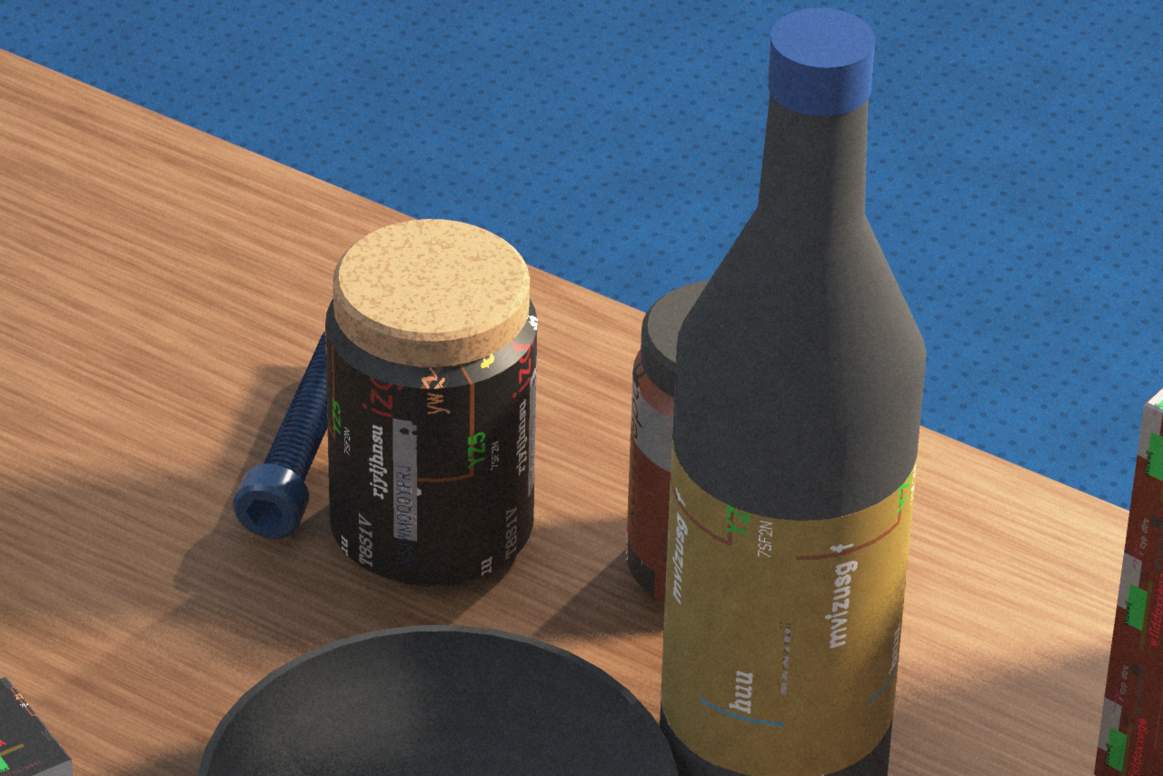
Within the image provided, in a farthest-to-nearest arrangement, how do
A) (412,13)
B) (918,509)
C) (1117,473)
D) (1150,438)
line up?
(412,13) > (1117,473) > (918,509) > (1150,438)

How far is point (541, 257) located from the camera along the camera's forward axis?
3136mm

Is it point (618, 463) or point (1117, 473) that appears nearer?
point (618, 463)

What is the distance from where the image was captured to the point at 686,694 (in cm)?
135.8

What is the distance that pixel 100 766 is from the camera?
4.642 ft

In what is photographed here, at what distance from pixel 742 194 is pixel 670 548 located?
187.7 cm

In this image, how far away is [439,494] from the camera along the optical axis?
145.3 centimetres

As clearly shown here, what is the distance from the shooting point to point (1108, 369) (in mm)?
3049

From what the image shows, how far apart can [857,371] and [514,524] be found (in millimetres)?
245

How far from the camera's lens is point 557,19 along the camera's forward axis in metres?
3.375

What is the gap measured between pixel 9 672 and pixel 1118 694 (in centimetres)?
37.4

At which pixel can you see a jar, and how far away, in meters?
(431,402), 1.427 meters

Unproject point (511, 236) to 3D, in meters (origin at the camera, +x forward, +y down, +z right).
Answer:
(3.155, -0.112, -0.052)

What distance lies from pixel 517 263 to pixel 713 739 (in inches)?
7.37

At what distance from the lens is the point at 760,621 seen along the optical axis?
1318 mm

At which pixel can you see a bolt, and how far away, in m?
(288, 460), 1.509 m

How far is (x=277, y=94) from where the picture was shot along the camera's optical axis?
328.9cm

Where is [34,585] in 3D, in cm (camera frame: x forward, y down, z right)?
(148.3, 6.9, -19.1)

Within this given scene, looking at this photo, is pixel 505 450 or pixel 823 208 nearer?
pixel 823 208
